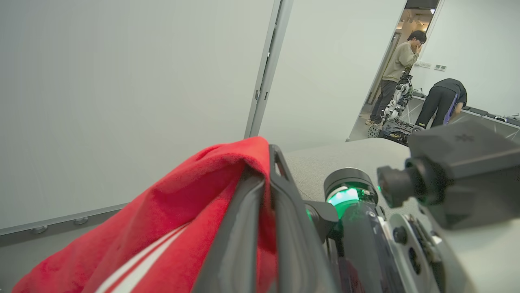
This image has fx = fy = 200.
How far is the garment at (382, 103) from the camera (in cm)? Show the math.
Real span: about 60.1 cm
Edge pixels: (376, 122), (390, 80)
Apparent span = sqrt((390 - 376)^2 + (122 - 80)^2) = 44 px
Depth = focal length * real span / apparent span = 200 * 60.1 / 44 = 273.2 cm
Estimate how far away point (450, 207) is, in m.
0.07
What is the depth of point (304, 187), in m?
0.53
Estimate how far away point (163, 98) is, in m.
0.58
